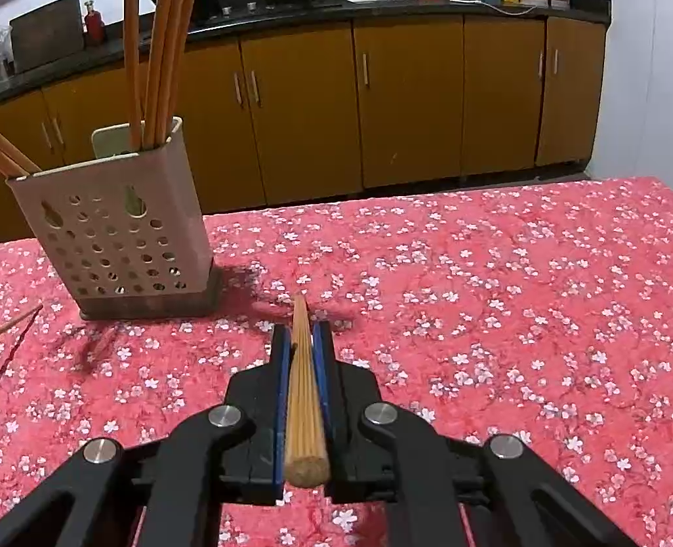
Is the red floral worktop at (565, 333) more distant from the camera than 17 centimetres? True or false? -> true
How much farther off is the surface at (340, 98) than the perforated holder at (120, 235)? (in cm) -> 107.6
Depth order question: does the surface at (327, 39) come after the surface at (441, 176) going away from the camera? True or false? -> false
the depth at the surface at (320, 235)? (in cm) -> 38.8
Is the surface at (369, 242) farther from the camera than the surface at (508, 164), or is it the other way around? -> surface at (508, 164)
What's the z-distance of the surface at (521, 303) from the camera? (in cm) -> 30.3
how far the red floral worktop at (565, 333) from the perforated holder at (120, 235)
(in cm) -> 33.6
